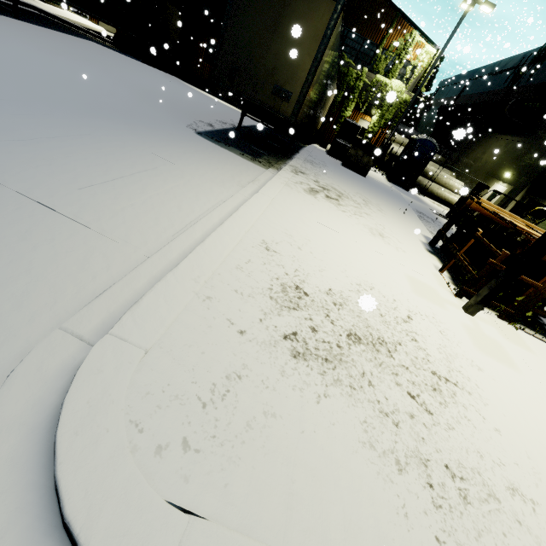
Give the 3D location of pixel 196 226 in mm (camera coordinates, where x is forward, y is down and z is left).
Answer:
(4027, -686, 1126)

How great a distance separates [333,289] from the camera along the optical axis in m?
3.81

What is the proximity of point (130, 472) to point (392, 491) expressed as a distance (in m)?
1.76

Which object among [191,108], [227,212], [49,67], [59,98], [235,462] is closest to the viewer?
[235,462]

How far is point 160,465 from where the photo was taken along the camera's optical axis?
60.7 inches

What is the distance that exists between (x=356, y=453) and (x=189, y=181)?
5.12 meters

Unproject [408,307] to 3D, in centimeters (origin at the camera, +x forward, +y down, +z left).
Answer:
(430, 54, -213)

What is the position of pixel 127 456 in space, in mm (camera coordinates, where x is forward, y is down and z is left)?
(1499, 1009, 799)

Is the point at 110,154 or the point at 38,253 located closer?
the point at 38,253

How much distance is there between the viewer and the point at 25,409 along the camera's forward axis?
165 cm

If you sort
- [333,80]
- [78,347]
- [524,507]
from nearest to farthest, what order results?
1. [78,347]
2. [524,507]
3. [333,80]

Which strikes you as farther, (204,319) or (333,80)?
(333,80)

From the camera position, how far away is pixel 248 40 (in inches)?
273

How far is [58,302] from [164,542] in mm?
1977

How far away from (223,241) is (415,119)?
54571 millimetres

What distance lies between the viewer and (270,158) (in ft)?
31.9

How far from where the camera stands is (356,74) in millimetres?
18750

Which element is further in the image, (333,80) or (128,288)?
(333,80)

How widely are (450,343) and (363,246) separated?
2429 millimetres

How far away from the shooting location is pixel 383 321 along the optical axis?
369cm

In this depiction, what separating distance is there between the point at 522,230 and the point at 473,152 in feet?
72.6

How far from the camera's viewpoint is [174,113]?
29.8ft

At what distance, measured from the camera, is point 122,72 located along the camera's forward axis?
11.0 m
